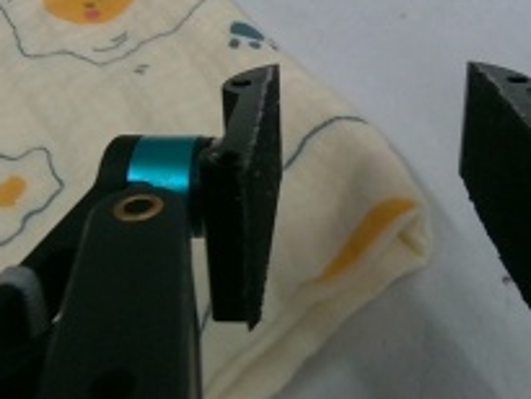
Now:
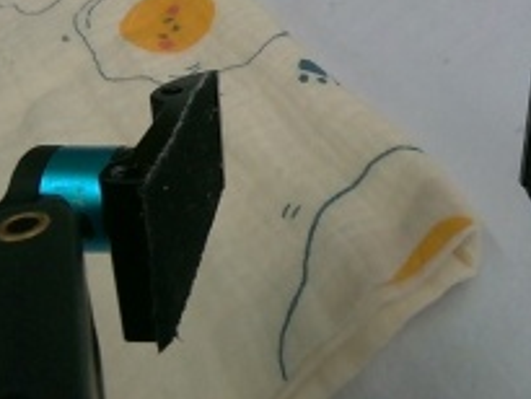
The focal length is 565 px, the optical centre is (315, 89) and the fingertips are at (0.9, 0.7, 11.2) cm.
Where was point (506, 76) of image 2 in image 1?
[469, 29]
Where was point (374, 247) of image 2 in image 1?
[304, 237]
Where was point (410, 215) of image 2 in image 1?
[347, 198]
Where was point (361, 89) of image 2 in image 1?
[304, 53]
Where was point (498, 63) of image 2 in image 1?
[461, 15]
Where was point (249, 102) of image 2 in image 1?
[178, 73]
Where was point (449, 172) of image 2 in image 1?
[397, 144]
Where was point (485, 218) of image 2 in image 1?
[438, 196]
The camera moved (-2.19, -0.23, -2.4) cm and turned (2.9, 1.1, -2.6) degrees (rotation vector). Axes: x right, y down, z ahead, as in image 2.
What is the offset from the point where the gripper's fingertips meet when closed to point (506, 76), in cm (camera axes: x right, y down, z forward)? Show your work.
In image 1: (469, 29)
Lens distortion: small
Corrected for the turn = (469, 29) rotated by (-2.9, -1.1, 2.6) degrees = (459, 65)
Parallax in x = 459 - 506 = -47 px
Pixels from centre = 459 - 315 = 144 px
Depth = (focal length * move right - pixels from centre * move ahead) / parallax = (565 * (-2.19) - 144 * (-2.4)) / (-47) = (-1237.35 - (-345.6)) / (-47) = -891.75 / (-47) = 19.0 cm
Right of the camera = (x - centre x) * depth / focal length = (506 - 315) * 19.0 / 565 = 6.4 cm
Down from the camera = (y - centre y) * depth / focal length = (76 - 89) * 19.0 / 565 = -0.4 cm
Offset = (right, down, depth) - fingertips = (6.4, -0.4, 19.0) - (0.9, 0.7, 11.2) = (5.5, -1.1, 7.8) cm
Is that point where the fingertips would close? no
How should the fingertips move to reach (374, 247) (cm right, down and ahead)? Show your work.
In image 1: (304, 237)
Lens distortion: small
Corrected for the turn = (304, 237) rotated by (-2.9, -1.1, 2.6) degrees = (285, 267)
Parallax in x = 285 - 374 = -89 px
Pixels from centre = 285 - 315 = -30 px
Depth = (focal length * move right - pixels from centre * move ahead) / parallax = (565 * (-2.19) - (-30) * (-2.4)) / (-89) = (-1237.35 - 72) / (-89) = -1309.35 / (-89) = 14.7 cm
Right of the camera = (x - centre x) * depth / focal length = (374 - 315) * 14.7 / 565 = 1.5 cm
Down from the camera = (y - centre y) * depth / focal length = (247 - 89) * 14.7 / 565 = 4.1 cm
Offset = (right, down, depth) - fingertips = (1.5, 4.1, 14.7) - (0.9, 0.7, 11.2) = (0.6, 3.4, 3.5) cm
Is that point where the fingertips would close? no
